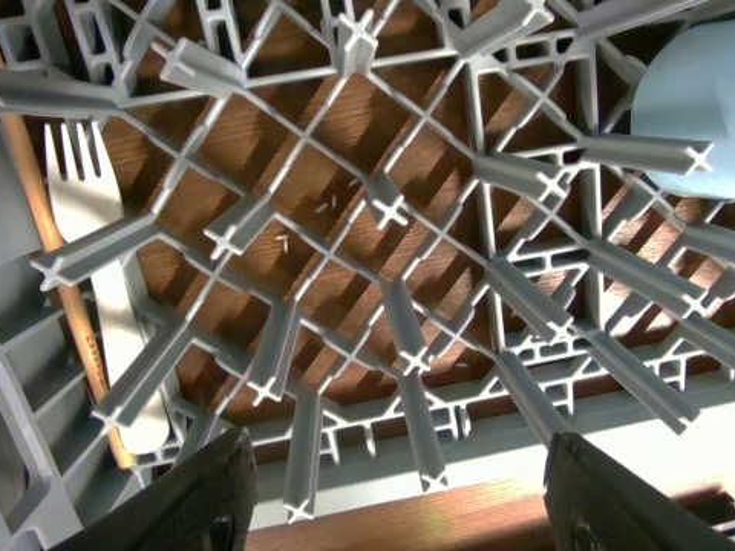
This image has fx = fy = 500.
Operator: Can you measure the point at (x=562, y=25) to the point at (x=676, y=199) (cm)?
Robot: ~10.8 cm.
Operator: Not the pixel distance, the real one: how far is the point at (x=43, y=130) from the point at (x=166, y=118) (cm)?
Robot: ~4.8 cm.
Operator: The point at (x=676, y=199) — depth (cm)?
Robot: ~24.8 cm.
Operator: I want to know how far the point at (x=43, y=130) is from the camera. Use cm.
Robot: ~21.6 cm.
